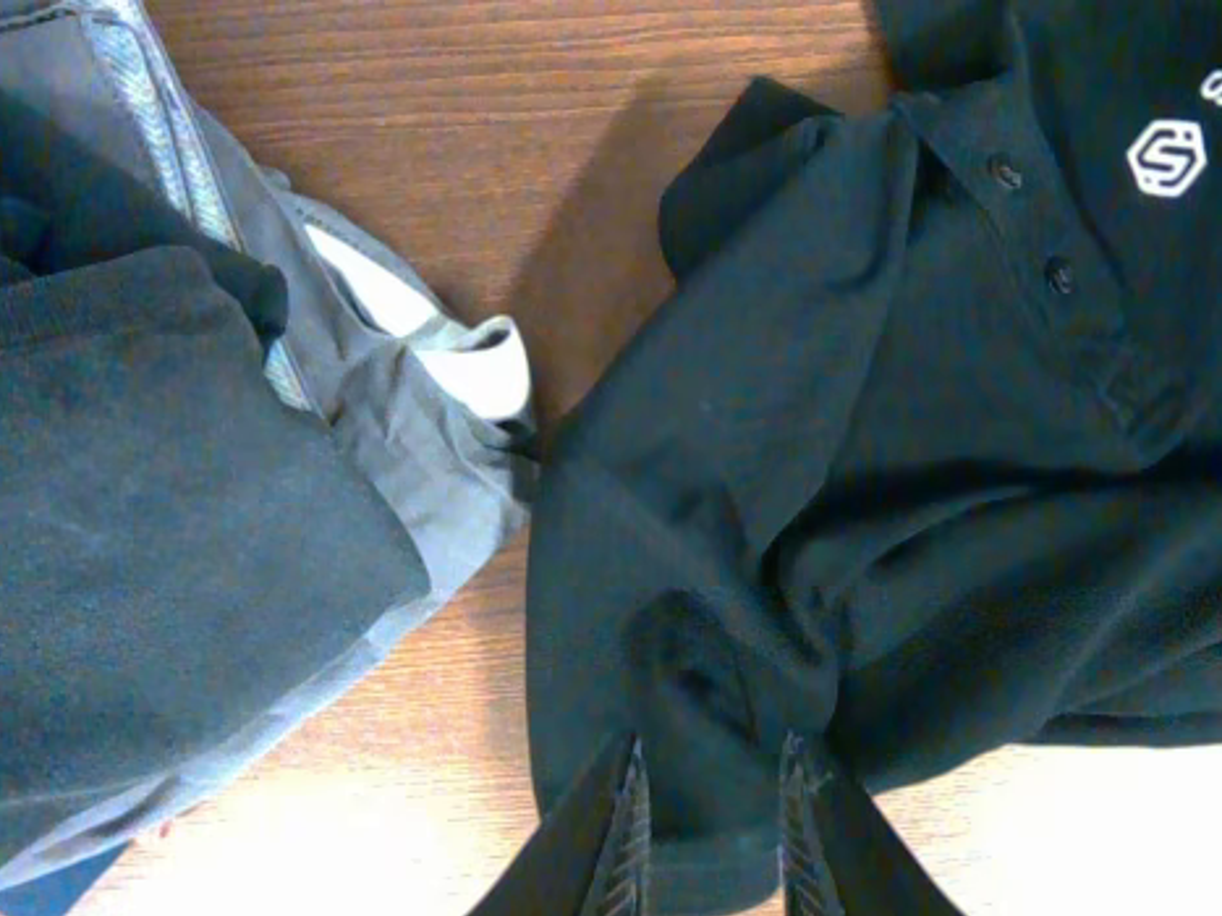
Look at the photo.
| range to the tiny white logo @ 1170,153 | 26.8 cm. |
| breadth of the tiny white logo @ 1170,153 | 2.4 cm. |
| the tiny white logo @ 1170,153 to the black fabric @ 147,550 dist | 30.6 cm. |
